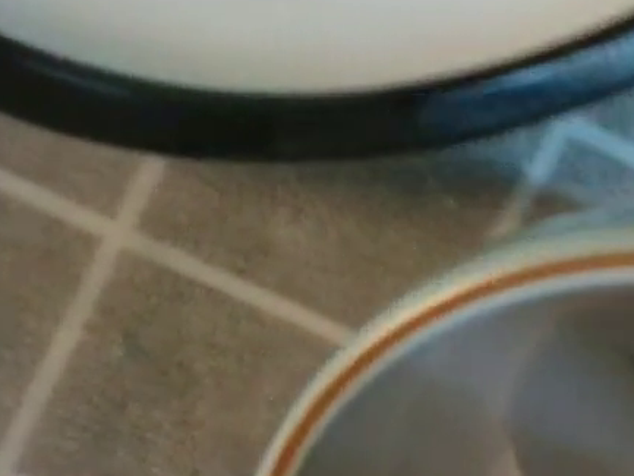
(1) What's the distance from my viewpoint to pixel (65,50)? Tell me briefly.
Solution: Close to 15.5 cm.
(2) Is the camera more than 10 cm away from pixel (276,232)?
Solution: Yep.
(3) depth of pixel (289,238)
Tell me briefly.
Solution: Roughly 18.3 cm.
